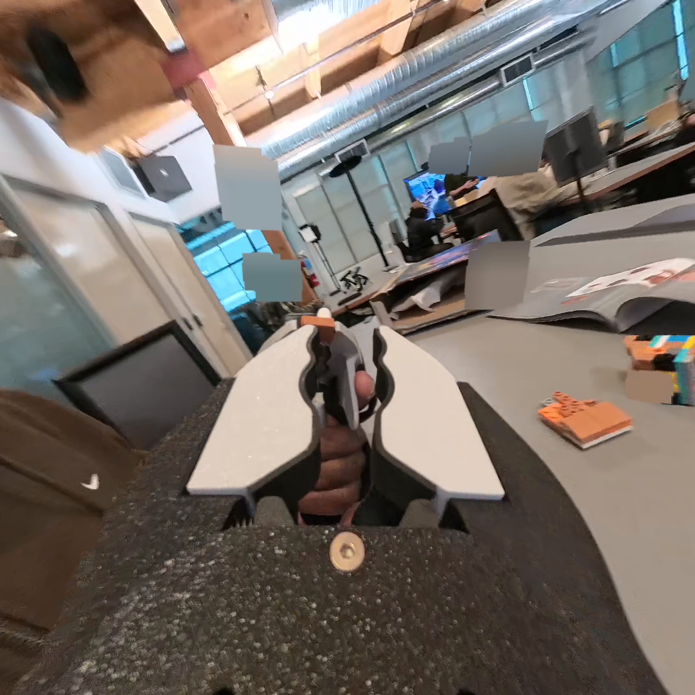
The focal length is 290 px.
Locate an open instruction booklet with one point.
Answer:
(620,297)

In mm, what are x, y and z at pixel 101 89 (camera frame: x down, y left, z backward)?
(-2140, 2038, -2415)

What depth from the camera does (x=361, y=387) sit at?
17.5 cm

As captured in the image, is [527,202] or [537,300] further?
[527,202]

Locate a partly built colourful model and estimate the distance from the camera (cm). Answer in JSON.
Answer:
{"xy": [662, 361], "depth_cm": 18.2}

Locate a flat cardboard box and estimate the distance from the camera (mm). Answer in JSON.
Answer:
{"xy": [432, 293], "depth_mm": 603}

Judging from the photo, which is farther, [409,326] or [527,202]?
[527,202]

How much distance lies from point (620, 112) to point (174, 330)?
24.474 feet

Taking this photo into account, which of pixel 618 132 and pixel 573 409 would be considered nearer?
pixel 573 409

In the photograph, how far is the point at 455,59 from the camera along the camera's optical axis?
13.752ft

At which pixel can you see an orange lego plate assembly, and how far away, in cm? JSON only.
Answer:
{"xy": [586, 421], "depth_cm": 18.9}

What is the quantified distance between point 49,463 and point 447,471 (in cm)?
29.2

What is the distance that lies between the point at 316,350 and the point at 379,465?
0.061 metres

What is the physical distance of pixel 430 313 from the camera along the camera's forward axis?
0.583 m

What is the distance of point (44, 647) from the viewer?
0.135 metres

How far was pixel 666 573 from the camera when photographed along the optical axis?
0.402 ft

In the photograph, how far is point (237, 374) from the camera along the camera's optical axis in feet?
0.312

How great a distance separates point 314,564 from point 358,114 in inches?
222.77

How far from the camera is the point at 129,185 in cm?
317.4

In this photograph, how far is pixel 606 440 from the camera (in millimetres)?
186

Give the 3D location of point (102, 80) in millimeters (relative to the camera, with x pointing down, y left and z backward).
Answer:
(-2201, 2013, -2401)
